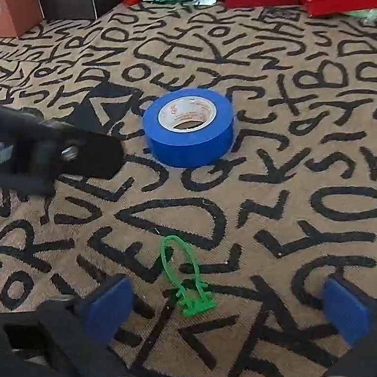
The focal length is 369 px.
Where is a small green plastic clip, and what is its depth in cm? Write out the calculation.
Position in the image: (185, 280)
Endpoints: (168, 280), (199, 267)
Size in pixels = √((199 - 168)² + (280 - 267)²) = 34 px
Actual size ≈ 1.6 cm
Depth = focal length · actual size / size in pixels = 369 · 1.6 / 34 = 17.4 cm
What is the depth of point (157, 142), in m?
0.209
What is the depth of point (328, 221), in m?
0.184
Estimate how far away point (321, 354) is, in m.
0.139
